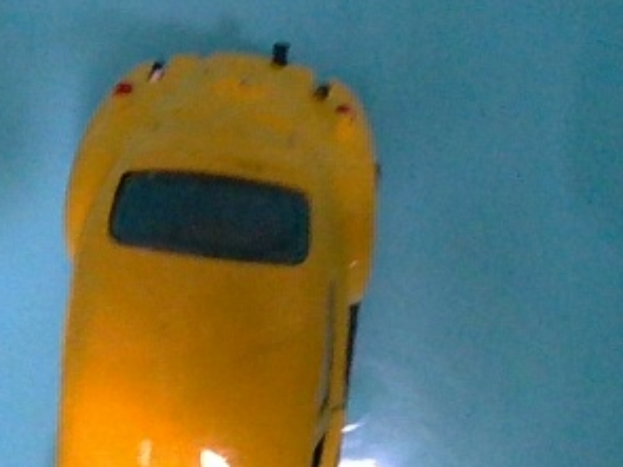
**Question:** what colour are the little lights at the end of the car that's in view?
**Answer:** red

**Question:** Depth of the spot at (x=262, y=222) from the viewer?
**Answer:** 4.0 inches, roughly.

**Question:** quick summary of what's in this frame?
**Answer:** A yellow toy car with a rounded body, seen from above on a plain blue surface and cut off at the bottom of the frame.

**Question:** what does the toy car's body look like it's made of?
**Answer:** painted metal or shiny plastic

